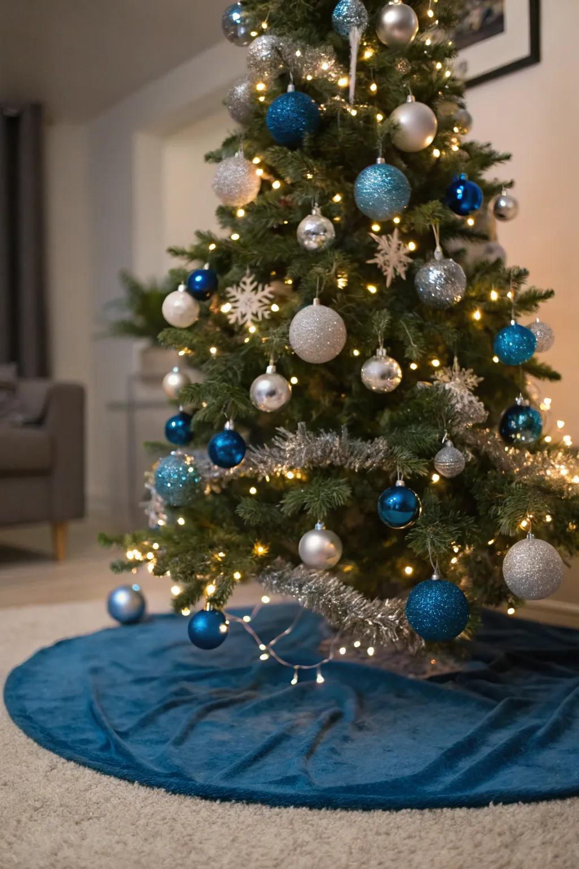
<question>what's the real distance the light blue bauble at (381, 191) to the white snowflake ornament at (248, 301)
A. 49 cm B. 26 cm C. 8 cm D. 14 cm</question>
<answer>B. 26 cm</answer>
<question>The silver glitter ornament at (532, 568) or the white snowflake ornament at (248, 301): which one is nearer the camera?
A. the silver glitter ornament B. the white snowflake ornament</question>
<answer>A. the silver glitter ornament</answer>
<question>how far behind the spot at pixel (373, 538), depth-wise, is the spot at pixel (531, 90)?
A. 14 cm B. 31 cm C. 21 cm D. 46 cm</question>
<answer>D. 46 cm</answer>
